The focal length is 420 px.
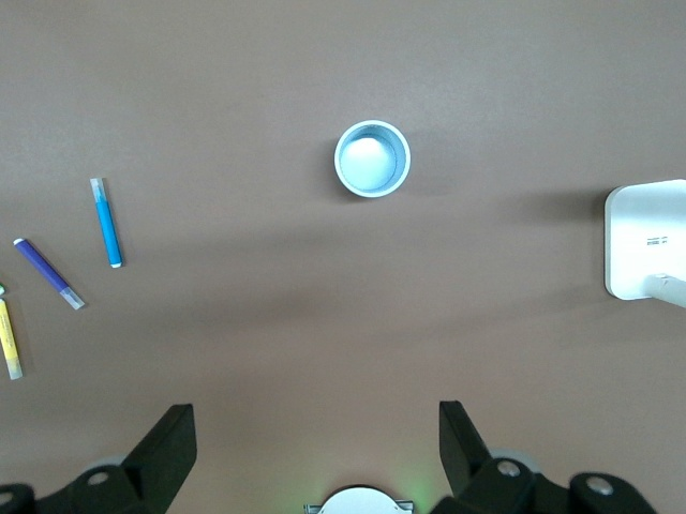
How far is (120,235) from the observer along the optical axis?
0.613m

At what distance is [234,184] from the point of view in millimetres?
596

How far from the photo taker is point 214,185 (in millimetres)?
596

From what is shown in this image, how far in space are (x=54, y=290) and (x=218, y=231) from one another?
27.7 cm

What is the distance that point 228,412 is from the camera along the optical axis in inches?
26.59

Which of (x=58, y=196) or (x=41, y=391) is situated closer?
(x=58, y=196)

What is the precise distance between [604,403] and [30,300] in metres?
0.922

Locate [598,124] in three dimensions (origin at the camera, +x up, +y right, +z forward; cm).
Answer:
(18.7, 35.2, 57.1)

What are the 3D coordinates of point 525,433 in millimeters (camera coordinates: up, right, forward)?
(-287, 296, 677)

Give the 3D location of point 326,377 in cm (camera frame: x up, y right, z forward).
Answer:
(-18.9, -3.0, 65.9)

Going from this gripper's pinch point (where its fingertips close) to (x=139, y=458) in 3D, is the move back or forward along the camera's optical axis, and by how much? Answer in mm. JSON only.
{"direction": "back", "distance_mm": 49}

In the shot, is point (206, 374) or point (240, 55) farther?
point (206, 374)

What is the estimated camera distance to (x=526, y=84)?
0.561m

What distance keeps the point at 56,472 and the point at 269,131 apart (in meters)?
0.683

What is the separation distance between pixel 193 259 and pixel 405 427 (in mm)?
431

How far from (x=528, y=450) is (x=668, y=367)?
10.00 inches

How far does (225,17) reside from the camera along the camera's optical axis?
54.8 centimetres

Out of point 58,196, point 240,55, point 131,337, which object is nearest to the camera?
point 240,55

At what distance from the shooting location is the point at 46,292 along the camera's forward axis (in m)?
0.634

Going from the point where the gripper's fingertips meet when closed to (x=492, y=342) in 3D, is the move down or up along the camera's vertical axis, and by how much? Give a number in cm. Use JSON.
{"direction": "down", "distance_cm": 7.0}

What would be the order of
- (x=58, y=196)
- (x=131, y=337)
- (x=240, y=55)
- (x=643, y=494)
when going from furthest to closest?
1. (x=643, y=494)
2. (x=131, y=337)
3. (x=58, y=196)
4. (x=240, y=55)

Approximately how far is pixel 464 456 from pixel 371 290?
51.2 cm

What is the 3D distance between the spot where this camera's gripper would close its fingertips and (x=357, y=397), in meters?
0.529

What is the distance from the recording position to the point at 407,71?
1.836ft

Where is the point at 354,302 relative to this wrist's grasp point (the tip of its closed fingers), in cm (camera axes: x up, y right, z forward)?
(-0.7, 2.4, 46.8)

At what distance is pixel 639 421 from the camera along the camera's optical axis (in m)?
0.669
